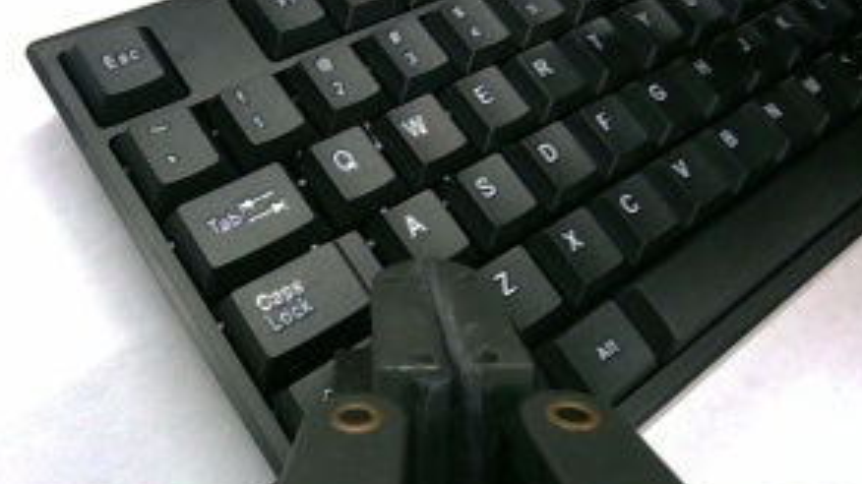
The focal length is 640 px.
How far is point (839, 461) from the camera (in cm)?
14.7
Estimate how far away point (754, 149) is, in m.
0.155
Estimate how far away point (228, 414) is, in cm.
12.3
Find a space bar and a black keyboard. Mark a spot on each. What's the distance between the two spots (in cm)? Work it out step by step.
Space bar: pixel (692, 290), depth ≈ 13.6 cm
Black keyboard: pixel (438, 92), depth ≈ 14.5 cm
Gap in the image plane ≈ 6.9 cm
Depth gap = 14.5 − 13.6 = 0.9 cm
Distance = √(gap in the image plane² + depth gap²) = √(6.9² + 0.9²) = 7.0 cm
